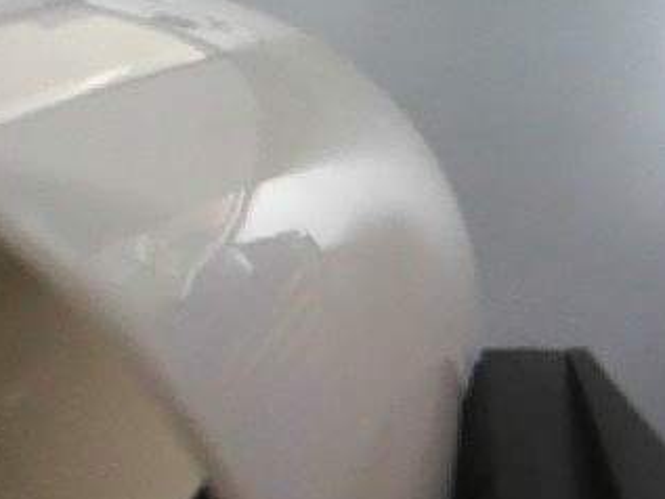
Operator: Measure the spot at pixel (523, 453) to the spot at (66, 198), straight line. Report lengths in centimetres.
Robot: 4.5 cm or so.
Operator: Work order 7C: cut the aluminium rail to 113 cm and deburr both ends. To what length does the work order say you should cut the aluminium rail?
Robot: The aluminium rail should be cut to 113 cm.
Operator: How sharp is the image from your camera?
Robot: Blurry and grainy
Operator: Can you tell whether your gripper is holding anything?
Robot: I can't tell for sure, because the view is too close and blurry to show a clear grip on anything.
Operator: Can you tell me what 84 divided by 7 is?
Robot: 84 divided by 7 is 12.
Operator: From where this photo was taken, how far away is the spot at pixel (663, 386)? Report lengths in centimetres.
Robot: Looks like 123.9 cm.
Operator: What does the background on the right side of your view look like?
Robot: A plain, blurry grey surface
